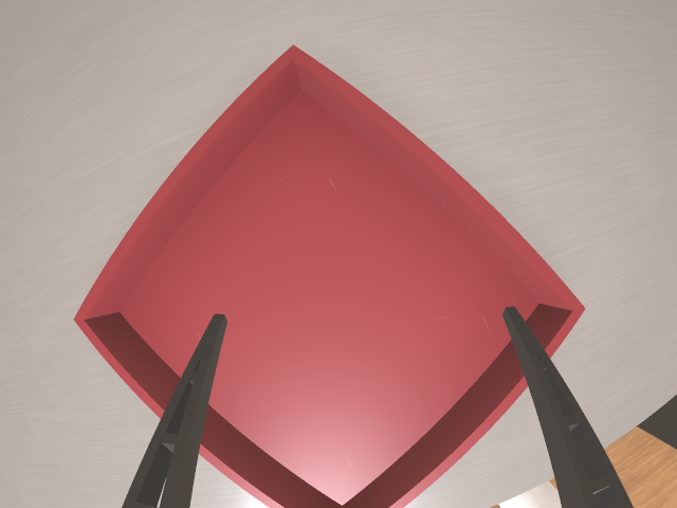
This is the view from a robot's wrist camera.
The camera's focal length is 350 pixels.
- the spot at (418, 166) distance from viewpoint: 13.7 centimetres
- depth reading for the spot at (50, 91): 16.7 centimetres
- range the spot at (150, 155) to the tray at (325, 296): 12.1 centimetres
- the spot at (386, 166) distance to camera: 15.7 centimetres
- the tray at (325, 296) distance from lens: 15.7 centimetres
